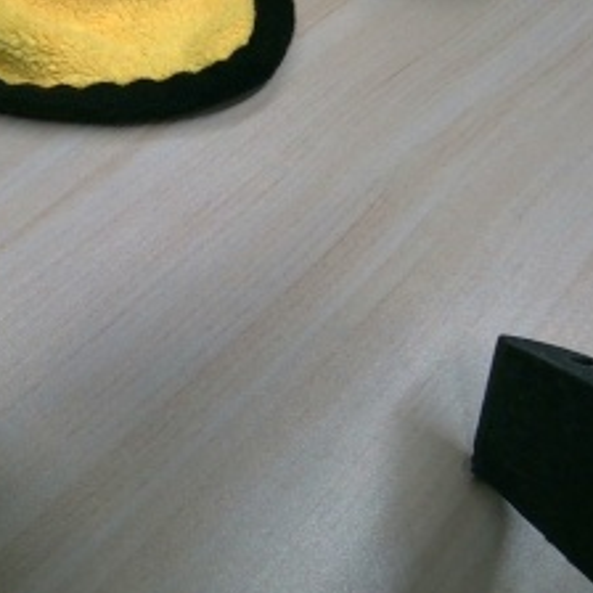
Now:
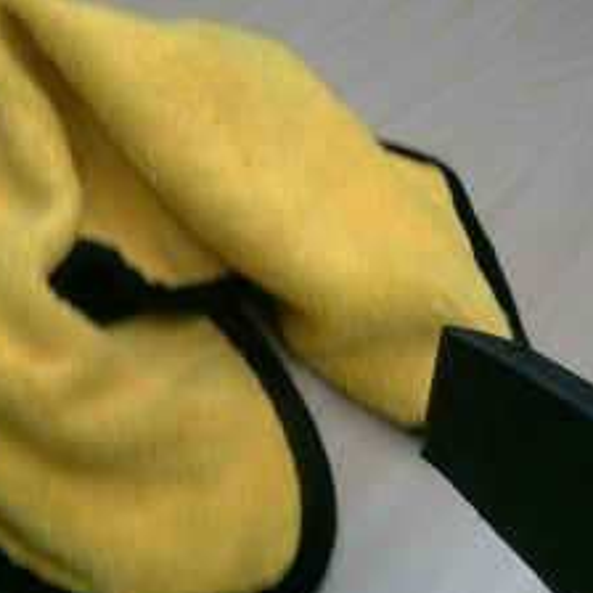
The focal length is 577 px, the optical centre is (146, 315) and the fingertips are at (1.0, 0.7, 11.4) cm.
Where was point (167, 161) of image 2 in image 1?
out of view
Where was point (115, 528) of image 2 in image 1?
[49, 26]
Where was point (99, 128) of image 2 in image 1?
out of view
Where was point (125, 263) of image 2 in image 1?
out of view
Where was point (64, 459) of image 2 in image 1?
out of view
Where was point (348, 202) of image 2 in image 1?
out of view
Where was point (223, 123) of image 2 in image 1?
out of view
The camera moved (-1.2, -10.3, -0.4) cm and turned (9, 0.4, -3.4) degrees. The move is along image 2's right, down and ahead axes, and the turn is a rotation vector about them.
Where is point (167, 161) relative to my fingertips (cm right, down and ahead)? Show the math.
In image 1: out of view, so can't triangulate
Estimated depth: about 17.0 cm
Right of the camera = (x - centre x) * depth / focal length = (167 - 146) * 17.0 / 577 = 0.6 cm
Down from the camera = (y - centre y) * depth / focal length = (161 - 315) * 17.0 / 577 = -4.5 cm
From the fingertips = (right, down, depth) - fingertips = (0.6, -4.5, 17.0) - (1.0, 0.7, 11.4) = (-0.4, -5.2, 5.6) cm
If I closed now, would that point be between the fingertips? no
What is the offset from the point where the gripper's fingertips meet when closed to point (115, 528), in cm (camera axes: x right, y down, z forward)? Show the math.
In image 1: (49, 26)
Lens distortion: small
Corrected for the turn = (49, 26) rotated by (-9, -0.4, 3.4) degrees = (65, 127)
Shift in y = 127 - 528 = -401 px
Pixels from centre = 127 - 315 = -188 px
Depth = (focal length * move down - pixels from centre * move ahead) / shift = (577 * (-10.3) - (-188) * (-0.4)) / (-401) = (-5943.1 - 75.2) / (-401) = -6018.3 / (-401) = 15.0 cm
Right of the camera = (x - centre x) * depth / focal length = (115 - 146) * 15.0 / 577 = -0.8 cm
Down from the camera = (y - centre y) * depth / focal length = (528 - 315) * 15.0 / 577 = 5.5 cm
From the fingertips = (right, down, depth) - fingertips = (-0.8, 5.5, 15.0) - (1.0, 0.7, 11.4) = (-1.8, 4.8, 3.6) cm
If I closed now, would that point be between the fingertips? no
